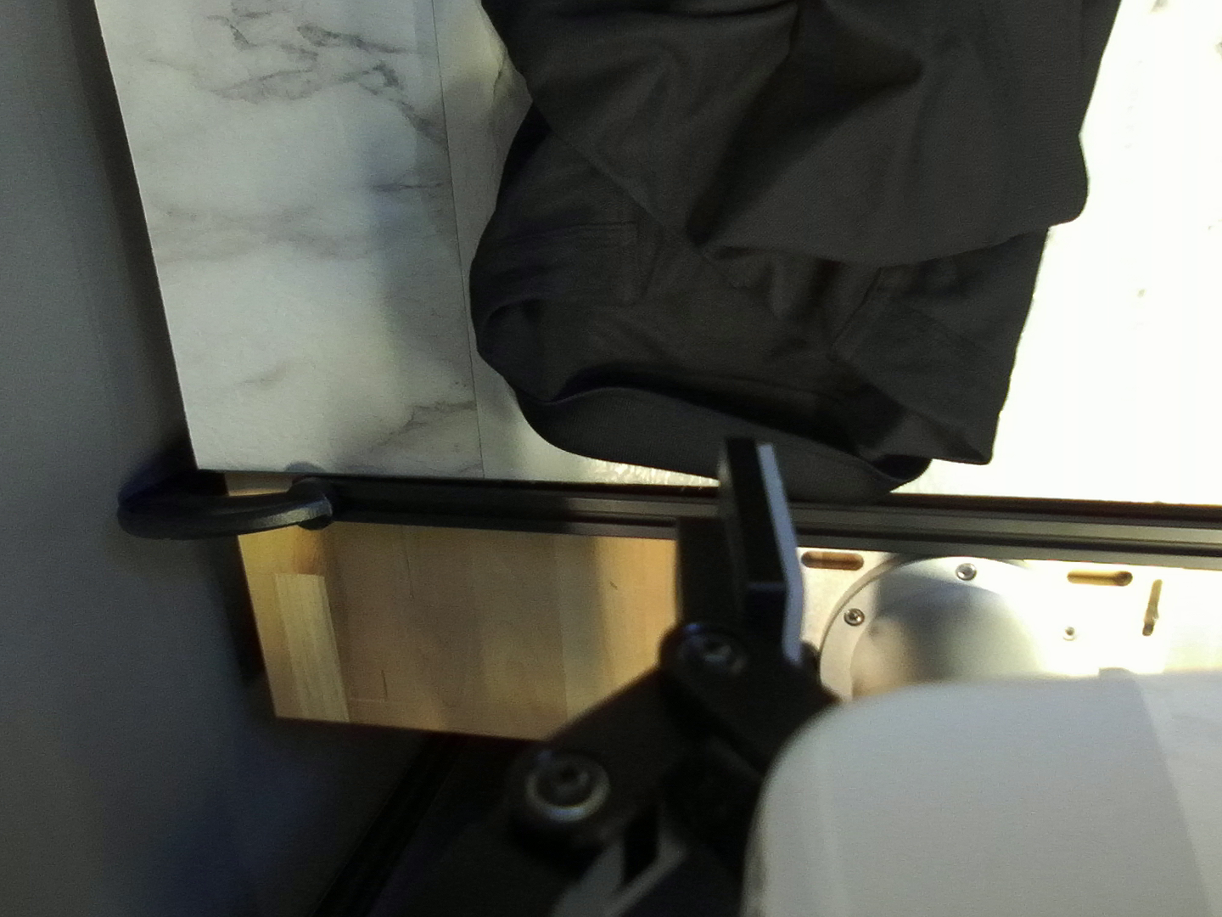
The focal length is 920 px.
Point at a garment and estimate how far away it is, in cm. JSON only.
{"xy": [794, 173], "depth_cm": 33.3}
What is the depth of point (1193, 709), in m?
0.074
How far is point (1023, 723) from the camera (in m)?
0.073
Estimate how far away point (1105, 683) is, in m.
0.077
